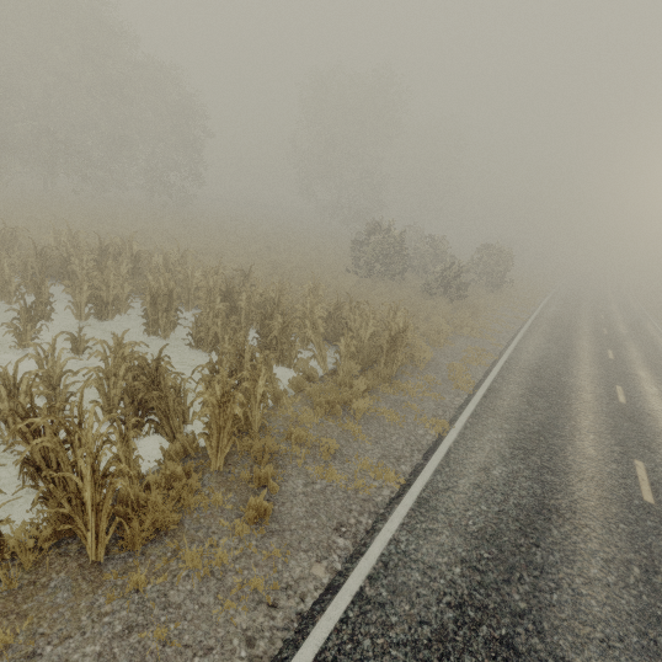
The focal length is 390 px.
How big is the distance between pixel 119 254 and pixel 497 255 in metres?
24.2

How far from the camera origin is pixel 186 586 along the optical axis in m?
4.60

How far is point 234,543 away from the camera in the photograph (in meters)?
5.28

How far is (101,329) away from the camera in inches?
456

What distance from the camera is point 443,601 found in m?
4.96

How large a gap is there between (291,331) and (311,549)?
6143mm

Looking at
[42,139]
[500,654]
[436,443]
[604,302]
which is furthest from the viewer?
[604,302]

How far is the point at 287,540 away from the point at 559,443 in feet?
23.1

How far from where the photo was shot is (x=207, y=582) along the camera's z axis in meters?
4.70

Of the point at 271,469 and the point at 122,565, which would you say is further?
the point at 271,469

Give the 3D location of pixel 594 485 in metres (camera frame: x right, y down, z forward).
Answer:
(5.18, 3.04, 8.03)

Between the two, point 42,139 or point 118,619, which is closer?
point 118,619

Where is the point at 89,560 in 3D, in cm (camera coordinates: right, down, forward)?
(-290, 274, 461)

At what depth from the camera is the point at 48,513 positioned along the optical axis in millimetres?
4284

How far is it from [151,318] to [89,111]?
88.6ft

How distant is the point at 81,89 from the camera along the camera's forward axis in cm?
2779

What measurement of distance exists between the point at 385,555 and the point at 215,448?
9.80ft

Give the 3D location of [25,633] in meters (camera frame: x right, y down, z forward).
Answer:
(-3.04, 3.00, 3.80)

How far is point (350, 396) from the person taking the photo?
31.1 feet

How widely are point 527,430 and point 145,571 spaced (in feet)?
28.3

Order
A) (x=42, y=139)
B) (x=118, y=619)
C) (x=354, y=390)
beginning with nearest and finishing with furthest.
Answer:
(x=118, y=619) → (x=354, y=390) → (x=42, y=139)

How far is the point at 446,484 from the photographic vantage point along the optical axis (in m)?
7.18

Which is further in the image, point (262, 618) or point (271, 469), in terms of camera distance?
point (271, 469)
